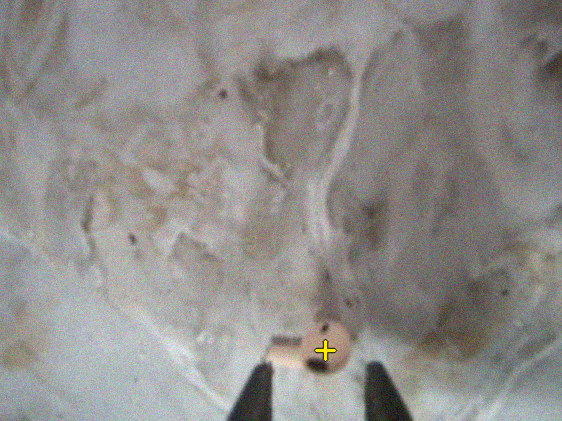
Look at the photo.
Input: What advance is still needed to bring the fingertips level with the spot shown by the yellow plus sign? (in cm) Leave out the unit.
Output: 0.9
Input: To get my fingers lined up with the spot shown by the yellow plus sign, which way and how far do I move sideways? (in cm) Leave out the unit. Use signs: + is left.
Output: -0.3
